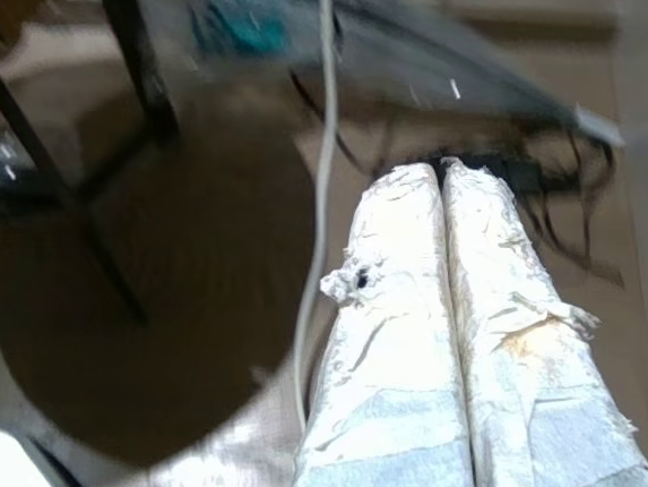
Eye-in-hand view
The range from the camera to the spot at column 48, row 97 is 36 inches.
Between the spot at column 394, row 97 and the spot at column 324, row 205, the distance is 6 inches.
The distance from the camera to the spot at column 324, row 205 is 33 inches.
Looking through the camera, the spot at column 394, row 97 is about 34 inches away.
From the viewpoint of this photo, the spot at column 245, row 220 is 32 inches away.
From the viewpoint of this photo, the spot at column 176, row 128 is 35 inches away.
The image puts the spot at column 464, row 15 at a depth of 35 inches.
